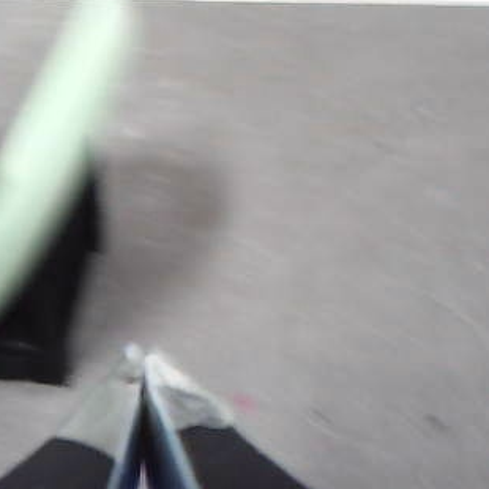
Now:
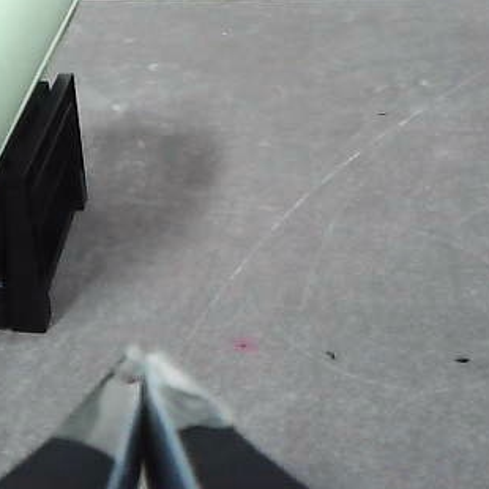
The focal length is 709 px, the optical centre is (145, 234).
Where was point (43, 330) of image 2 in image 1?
[63, 382]
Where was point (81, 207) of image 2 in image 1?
[96, 250]
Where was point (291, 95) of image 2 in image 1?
[294, 122]
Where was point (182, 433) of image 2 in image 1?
on the gripper
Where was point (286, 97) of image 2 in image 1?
[289, 124]
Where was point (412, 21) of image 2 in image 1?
[416, 33]
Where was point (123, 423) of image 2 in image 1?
on the gripper
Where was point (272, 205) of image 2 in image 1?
[271, 250]
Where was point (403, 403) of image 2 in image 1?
[379, 464]
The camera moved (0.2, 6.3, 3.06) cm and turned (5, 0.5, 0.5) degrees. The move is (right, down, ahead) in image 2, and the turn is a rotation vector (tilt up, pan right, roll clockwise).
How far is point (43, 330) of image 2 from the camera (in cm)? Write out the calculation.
Same point in image 1: (63, 382)
Lens distortion: small
Corrected for the turn = (63, 382) rotated by (-5, -0.5, -0.5) degrees = (56, 449)
Shift in y = 449 - 330 = 119 px
Pixels from centre = 449 - 234 = 215 px
Depth = (focal length * move down - pixels from centre * move ahead) / shift = (709 * 6.3 - 215 * 3.06) / 119 = (4466.7 - 657.9) / 119 = 3808.8 / 119 = 32.0 cm
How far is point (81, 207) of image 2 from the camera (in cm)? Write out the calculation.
Same point in image 1: (96, 250)
Lens distortion: small
Corrected for the turn = (96, 250) rotated by (-5, -0.5, -0.5) degrees = (90, 313)
Shift in y = 313 - 207 = 106 px
Pixels from centre = 313 - 234 = 79 px
Depth = (focal length * move down - pixels from centre * move ahead) / shift = (709 * 6.3 - 79 * 3.06) / 106 = (4466.7 - 241.74) / 106 = 4224.96 / 106 = 39.9 cm
